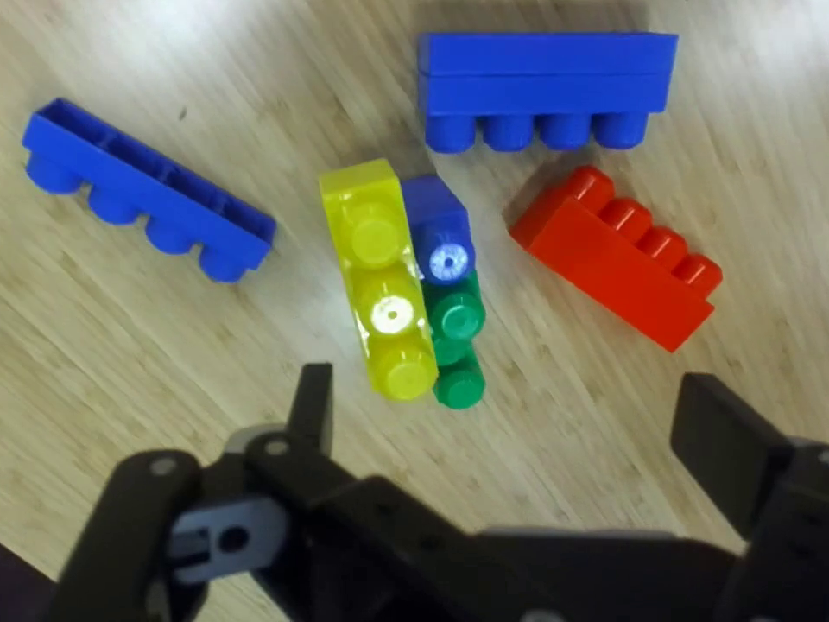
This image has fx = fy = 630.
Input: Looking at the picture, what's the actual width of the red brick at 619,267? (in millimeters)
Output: 54 mm
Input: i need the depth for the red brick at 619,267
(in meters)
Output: 0.37 m
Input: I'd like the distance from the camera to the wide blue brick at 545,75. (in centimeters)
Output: 31 cm
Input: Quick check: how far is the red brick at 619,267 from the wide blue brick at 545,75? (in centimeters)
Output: 12 cm
